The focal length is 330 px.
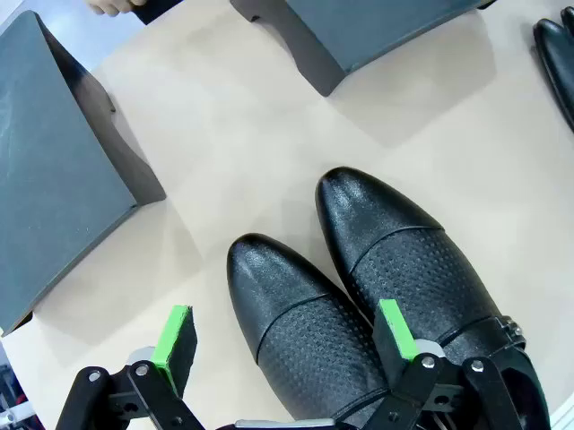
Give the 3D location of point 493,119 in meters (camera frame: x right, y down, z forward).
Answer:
(0.191, -0.092, 0.247)

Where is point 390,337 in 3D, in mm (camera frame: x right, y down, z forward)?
(39, 44, 113)

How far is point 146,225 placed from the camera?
0.883 ft

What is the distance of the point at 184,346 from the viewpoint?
0.388ft

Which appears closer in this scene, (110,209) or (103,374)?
(103,374)

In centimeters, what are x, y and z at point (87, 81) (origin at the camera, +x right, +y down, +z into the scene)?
(-19.0, -13.3, 25.0)

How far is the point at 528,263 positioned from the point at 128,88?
0.42 m

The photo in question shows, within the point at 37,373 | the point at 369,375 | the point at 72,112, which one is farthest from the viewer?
the point at 37,373

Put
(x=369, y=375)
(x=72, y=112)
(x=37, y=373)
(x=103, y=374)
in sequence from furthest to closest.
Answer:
(x=37, y=373) → (x=72, y=112) → (x=369, y=375) → (x=103, y=374)

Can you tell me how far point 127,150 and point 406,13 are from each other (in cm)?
25.5

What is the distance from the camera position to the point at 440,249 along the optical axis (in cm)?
19.7

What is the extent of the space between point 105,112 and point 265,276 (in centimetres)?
20.9

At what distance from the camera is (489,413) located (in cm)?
6.7

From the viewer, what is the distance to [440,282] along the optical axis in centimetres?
18.3

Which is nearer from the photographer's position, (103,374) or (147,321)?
(103,374)

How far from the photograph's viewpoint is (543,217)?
231 millimetres

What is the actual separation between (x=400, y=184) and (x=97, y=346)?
31.4 cm

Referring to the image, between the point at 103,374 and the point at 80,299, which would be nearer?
the point at 103,374

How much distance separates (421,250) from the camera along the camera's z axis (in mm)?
196

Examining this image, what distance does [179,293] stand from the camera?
259 mm

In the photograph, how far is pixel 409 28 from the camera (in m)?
0.20

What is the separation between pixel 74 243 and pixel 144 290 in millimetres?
80

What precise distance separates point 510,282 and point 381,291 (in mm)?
139
